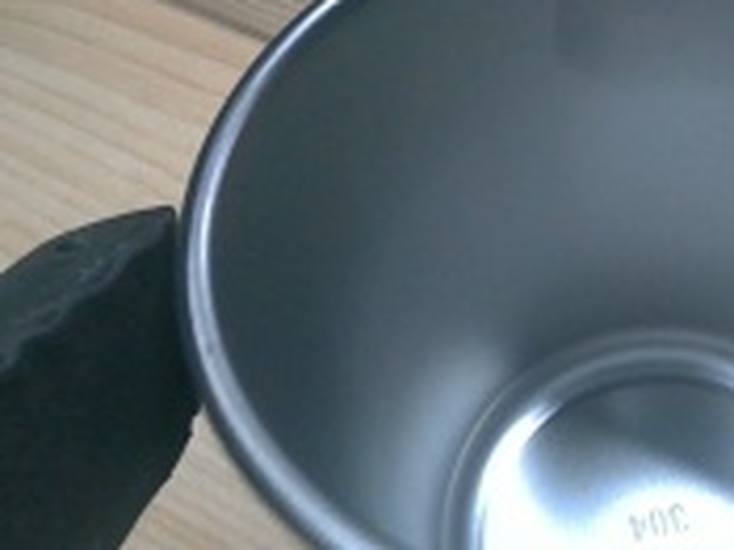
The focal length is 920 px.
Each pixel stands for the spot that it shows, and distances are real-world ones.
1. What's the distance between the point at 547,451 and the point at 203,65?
Approximately 17.6 centimeters
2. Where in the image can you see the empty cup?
673,312
